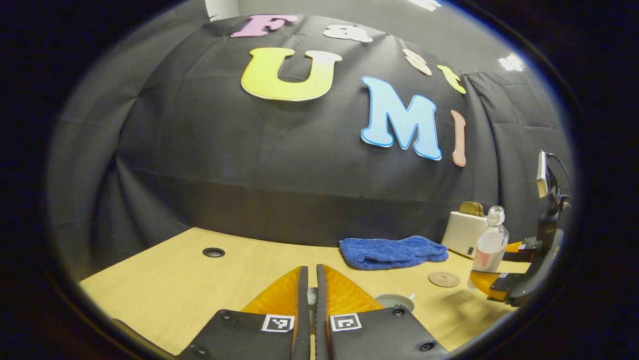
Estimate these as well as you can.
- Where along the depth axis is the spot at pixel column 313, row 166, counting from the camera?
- It's 20.7 in away.
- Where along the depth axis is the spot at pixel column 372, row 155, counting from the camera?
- It's 22.1 in away.
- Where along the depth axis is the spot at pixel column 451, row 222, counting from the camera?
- It's 22.9 in away.
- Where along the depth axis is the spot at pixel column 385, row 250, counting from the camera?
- It's 18.4 in away.
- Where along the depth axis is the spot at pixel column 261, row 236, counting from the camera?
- It's 19.8 in away.
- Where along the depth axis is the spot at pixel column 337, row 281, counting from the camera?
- It's 4.1 in away.
